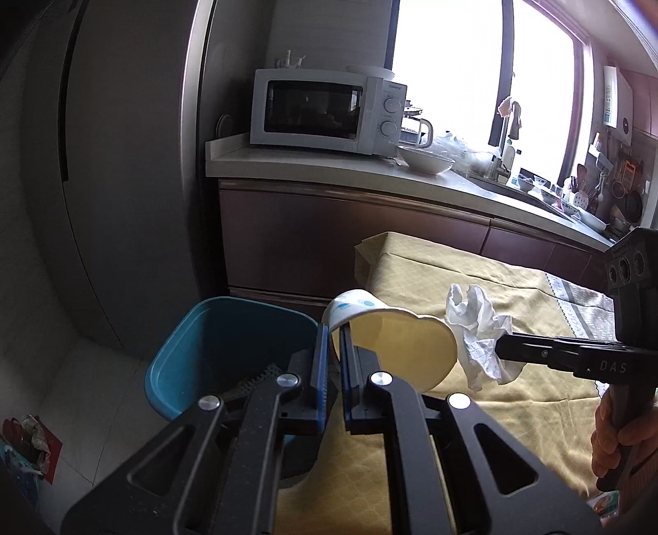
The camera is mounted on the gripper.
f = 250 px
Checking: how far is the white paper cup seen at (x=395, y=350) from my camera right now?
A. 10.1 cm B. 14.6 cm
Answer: B
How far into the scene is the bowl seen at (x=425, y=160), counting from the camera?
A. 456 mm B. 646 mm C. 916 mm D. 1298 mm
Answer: B
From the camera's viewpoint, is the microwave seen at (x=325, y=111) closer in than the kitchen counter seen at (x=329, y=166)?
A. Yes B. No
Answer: B
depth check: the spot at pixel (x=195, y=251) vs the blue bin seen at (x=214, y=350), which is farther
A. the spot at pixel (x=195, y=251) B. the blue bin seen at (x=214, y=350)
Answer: A
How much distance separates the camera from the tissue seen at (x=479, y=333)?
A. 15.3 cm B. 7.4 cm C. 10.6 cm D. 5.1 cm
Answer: A
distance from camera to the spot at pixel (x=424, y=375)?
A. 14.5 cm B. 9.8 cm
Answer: A
